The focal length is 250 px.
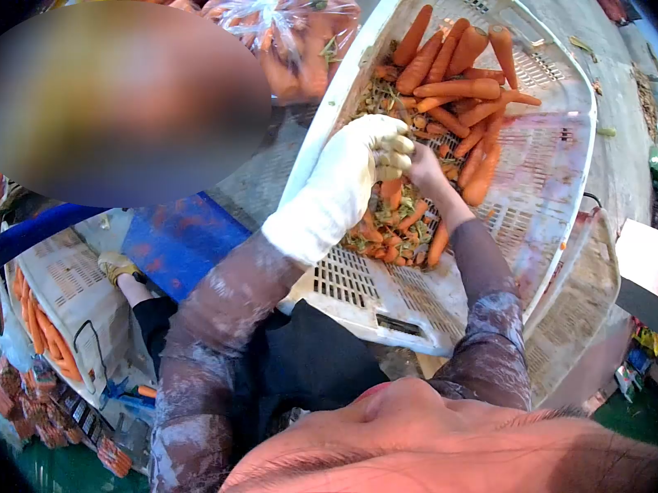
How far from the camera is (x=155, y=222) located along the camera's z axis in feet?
1.797

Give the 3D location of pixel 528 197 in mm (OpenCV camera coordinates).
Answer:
(438, -114, 423)

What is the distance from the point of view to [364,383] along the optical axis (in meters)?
0.278

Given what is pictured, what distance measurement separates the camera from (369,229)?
55.9cm

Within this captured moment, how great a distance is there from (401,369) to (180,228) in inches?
30.22

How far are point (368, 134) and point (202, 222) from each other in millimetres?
470

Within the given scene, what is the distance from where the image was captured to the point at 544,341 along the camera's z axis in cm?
61.8

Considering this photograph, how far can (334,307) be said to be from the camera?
34.7 centimetres

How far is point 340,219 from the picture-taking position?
0.732 ft

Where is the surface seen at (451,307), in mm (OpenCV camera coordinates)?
(284, 140, 527)

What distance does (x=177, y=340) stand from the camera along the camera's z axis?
214 millimetres

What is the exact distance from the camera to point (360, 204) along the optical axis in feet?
0.750

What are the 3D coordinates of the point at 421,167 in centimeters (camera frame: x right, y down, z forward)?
(15.9, -13.7, 40.2)

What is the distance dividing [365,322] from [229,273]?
201mm

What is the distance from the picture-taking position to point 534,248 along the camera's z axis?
0.379m
